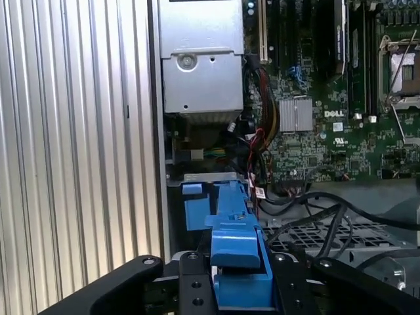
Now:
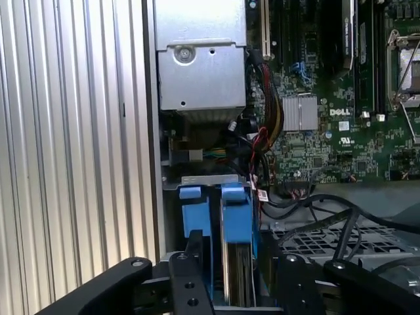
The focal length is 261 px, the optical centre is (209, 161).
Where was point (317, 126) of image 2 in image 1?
[312, 127]
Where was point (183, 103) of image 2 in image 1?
[185, 106]
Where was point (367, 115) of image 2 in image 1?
[360, 117]
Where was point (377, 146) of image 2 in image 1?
[369, 146]
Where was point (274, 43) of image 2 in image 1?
[271, 48]
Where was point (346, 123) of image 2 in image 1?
[340, 124]
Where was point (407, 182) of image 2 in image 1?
[398, 180]
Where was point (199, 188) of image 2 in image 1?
[200, 185]
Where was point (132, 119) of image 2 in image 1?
[135, 120]
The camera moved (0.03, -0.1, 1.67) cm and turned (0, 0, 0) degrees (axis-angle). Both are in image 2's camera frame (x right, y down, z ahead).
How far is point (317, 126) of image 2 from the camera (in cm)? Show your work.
In image 1: (312, 127)
Lens distortion: small
Corrected for the turn = (312, 127) rotated by (0, 0, 0) degrees = (312, 127)
Parallax in x = 312 − 317 = -5 px, too small to triangulate
Depth by eye ≈ 33.4 cm
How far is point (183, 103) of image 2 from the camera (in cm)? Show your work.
In image 1: (185, 106)
Lens distortion: small
Corrected for the turn = (185, 106) rotated by (0, 0, 0) degrees = (185, 106)
Parallax in y = 106 − 103 = 3 px, too small to triangulate
Depth by eye ≈ 19.0 cm
